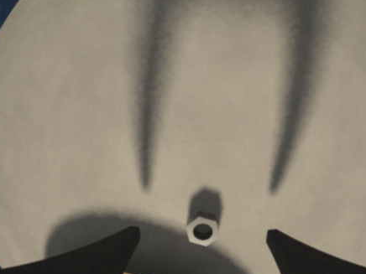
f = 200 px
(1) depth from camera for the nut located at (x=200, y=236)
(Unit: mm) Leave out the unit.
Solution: 116
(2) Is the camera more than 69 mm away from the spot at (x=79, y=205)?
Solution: Yes
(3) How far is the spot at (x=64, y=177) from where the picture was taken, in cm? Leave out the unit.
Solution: 13.3
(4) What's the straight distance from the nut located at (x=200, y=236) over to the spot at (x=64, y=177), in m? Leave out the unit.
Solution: 0.109
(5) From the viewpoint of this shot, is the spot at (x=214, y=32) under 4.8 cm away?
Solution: No
